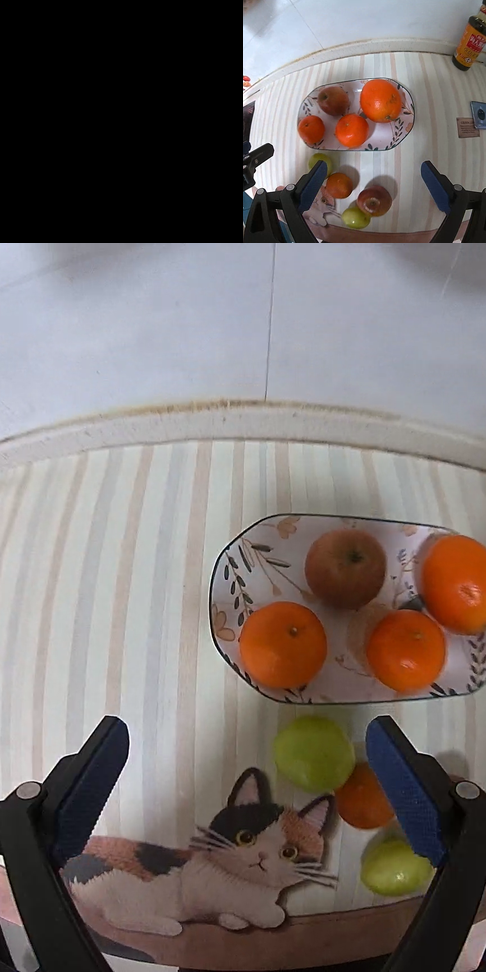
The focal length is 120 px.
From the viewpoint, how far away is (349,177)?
24.9 centimetres

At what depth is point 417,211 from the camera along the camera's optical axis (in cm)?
19.6

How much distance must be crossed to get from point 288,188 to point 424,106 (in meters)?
0.278

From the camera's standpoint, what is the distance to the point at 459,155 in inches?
8.09

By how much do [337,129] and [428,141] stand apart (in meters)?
0.186

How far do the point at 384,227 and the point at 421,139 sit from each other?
0.225 metres

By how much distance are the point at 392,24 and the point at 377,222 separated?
0.475 meters

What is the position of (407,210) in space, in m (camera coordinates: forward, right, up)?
(0.203, 0.089, -0.193)

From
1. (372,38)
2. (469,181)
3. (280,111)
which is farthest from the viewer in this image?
(280,111)

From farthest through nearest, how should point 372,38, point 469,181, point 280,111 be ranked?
point 280,111 → point 372,38 → point 469,181

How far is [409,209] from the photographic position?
0.202 meters

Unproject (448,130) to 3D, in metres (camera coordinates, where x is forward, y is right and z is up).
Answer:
(0.226, 0.188, -0.018)

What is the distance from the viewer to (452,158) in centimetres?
20.8

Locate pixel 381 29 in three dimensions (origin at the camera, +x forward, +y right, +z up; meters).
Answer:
(0.247, 0.037, 0.238)

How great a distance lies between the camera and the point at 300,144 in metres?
0.298

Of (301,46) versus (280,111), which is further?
(280,111)

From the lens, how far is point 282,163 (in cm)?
30.0

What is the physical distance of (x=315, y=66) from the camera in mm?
359

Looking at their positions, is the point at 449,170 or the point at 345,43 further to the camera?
the point at 345,43

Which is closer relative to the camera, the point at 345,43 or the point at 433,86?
the point at 433,86

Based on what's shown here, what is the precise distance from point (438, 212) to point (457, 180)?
0.087 meters

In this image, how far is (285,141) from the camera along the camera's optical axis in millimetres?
314

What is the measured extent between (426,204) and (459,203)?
8.58 inches
